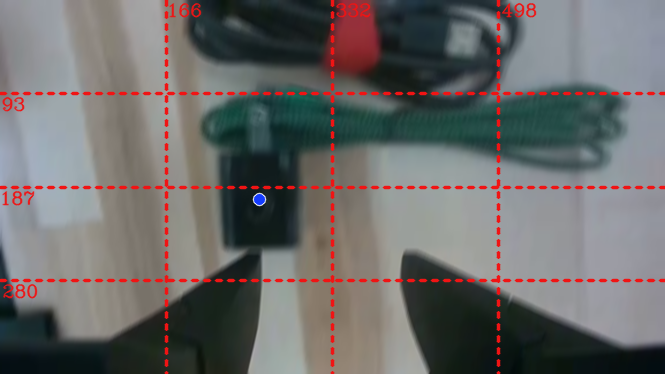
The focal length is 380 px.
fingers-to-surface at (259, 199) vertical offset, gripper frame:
up: 0.7 centimeters
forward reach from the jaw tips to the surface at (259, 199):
3.7 centimeters
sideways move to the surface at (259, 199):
left: 2.5 centimeters
